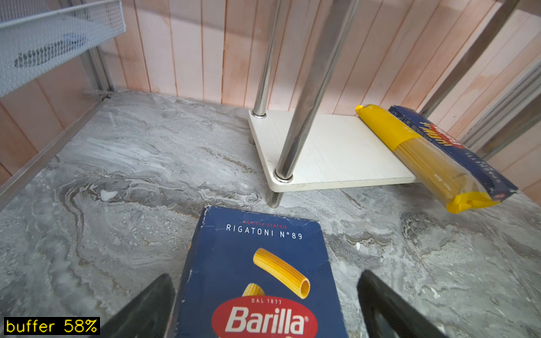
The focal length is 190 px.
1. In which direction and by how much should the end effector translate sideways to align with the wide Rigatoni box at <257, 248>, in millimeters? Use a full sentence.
Compared with the fingertips, the wide Rigatoni box at <257, 248> sits off to the side by 6 mm to the left.
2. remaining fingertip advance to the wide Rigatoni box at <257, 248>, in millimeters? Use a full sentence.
The remaining forward travel before the fingers are even with the wide Rigatoni box at <257, 248> is 83 mm.
